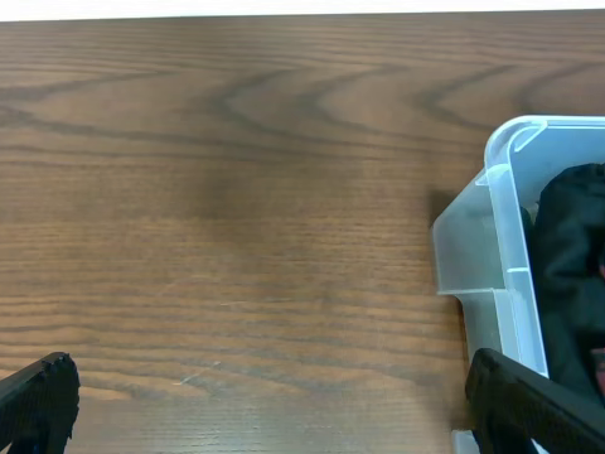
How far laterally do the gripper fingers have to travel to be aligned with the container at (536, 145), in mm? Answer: right by 161
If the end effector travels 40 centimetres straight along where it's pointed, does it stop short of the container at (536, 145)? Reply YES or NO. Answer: NO
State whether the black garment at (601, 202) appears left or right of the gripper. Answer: right
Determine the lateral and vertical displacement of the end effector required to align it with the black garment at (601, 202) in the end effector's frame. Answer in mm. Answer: right by 216, down by 27
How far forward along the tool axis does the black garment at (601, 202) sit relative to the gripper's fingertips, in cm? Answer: 16.8
